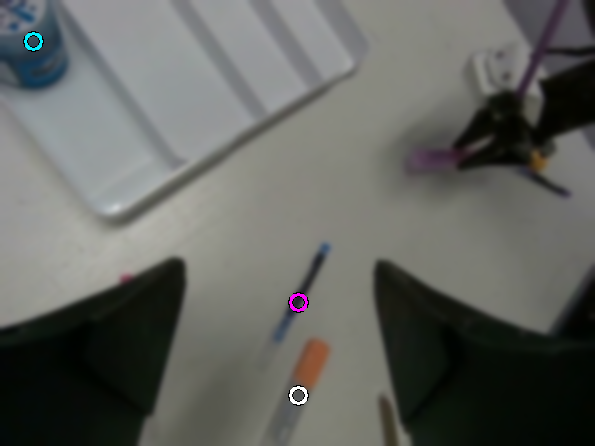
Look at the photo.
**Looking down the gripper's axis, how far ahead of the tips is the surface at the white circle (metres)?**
0.017 meters

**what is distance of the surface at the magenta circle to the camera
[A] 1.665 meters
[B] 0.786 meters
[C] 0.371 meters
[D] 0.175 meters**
[C]

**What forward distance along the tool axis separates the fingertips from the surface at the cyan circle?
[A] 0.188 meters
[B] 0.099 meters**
[A]

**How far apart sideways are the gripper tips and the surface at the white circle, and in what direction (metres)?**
right: 0.013 meters

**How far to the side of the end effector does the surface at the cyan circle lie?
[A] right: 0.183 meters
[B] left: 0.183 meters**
[B]

